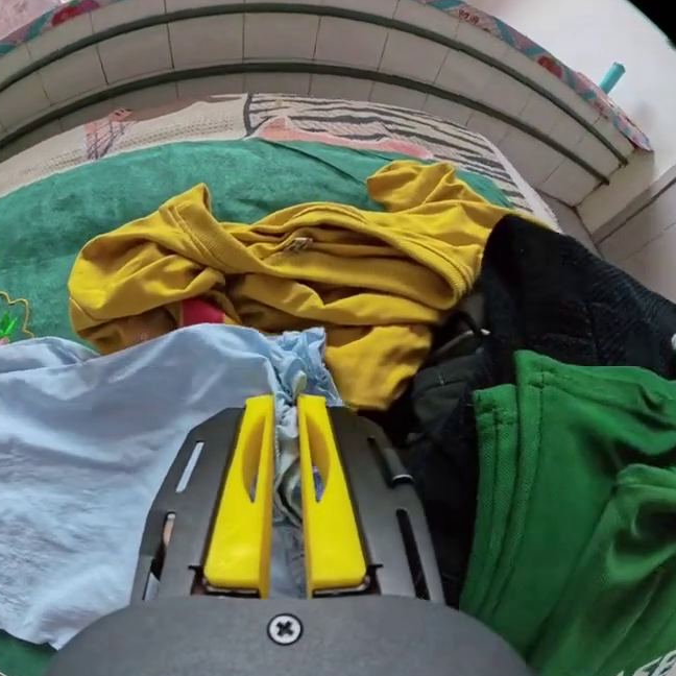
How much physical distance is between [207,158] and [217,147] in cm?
3.6

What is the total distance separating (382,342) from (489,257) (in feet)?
0.40

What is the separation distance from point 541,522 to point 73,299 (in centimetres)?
37.0

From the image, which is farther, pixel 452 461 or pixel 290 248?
pixel 290 248

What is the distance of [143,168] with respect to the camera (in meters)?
0.38

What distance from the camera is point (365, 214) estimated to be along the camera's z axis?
0.31 meters

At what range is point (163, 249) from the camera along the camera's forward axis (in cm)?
24.1

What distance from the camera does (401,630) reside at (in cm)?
3.5

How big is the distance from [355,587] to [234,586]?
2.8cm

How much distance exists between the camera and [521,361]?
0.15 meters

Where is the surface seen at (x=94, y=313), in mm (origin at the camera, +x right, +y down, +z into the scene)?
(-207, -33, 204)

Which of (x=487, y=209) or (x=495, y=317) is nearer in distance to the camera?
(x=495, y=317)

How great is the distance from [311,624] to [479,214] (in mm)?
416

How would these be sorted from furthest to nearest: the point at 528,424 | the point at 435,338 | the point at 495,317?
the point at 435,338 → the point at 495,317 → the point at 528,424

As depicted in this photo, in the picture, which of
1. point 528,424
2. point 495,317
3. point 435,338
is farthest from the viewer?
point 435,338

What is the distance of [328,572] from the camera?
51mm

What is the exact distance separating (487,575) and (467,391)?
105 mm

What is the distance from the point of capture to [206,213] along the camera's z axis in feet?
0.85

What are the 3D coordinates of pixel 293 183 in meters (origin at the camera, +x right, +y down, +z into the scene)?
(-0.057, -0.229, 0.410)

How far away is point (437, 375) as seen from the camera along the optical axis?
0.767ft

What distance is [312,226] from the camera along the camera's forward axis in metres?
0.29

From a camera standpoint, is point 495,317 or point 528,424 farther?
point 495,317

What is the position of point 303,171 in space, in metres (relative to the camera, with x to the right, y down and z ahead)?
(-0.045, -0.256, 0.425)
